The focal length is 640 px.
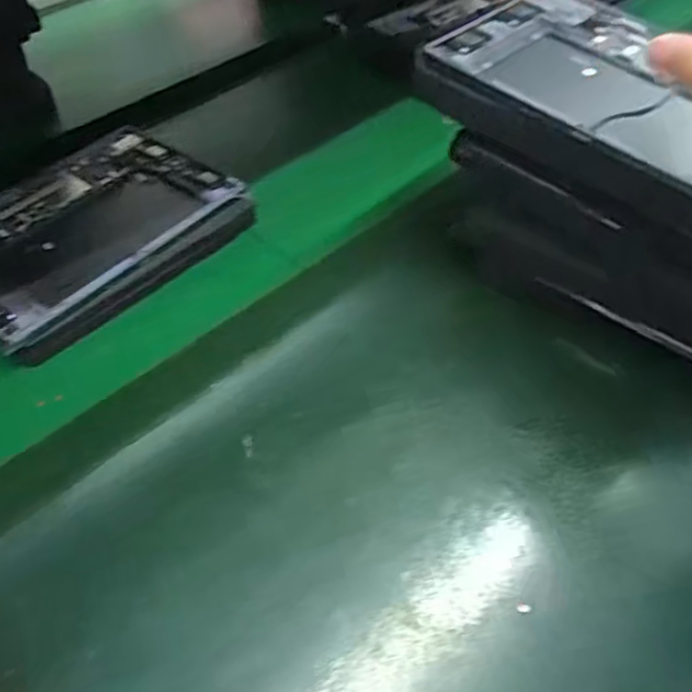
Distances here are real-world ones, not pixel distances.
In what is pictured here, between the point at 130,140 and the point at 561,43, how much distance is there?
1.263 feet

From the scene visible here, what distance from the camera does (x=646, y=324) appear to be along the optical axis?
492 millimetres

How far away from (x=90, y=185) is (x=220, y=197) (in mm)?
126

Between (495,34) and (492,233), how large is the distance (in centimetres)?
14.3

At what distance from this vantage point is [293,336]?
1.597ft

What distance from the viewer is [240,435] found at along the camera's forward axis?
16.96 inches

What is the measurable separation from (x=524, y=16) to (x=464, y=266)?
19.1 centimetres

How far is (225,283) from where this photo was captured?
0.559 metres

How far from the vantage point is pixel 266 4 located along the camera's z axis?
38.05 inches

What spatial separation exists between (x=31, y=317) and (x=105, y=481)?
0.486ft

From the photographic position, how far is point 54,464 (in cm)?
41.3

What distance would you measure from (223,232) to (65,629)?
0.343 metres

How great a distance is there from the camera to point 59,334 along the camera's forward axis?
18.18 inches

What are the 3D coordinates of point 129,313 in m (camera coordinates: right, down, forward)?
(-0.179, -0.025, 0.505)

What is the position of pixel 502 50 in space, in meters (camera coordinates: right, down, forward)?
(0.107, -0.210, 0.494)

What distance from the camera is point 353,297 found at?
1.712 feet

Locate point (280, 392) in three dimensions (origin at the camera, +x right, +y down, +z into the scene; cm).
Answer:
(-5.0, 3.5, 45.4)

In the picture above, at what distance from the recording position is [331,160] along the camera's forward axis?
58.0cm
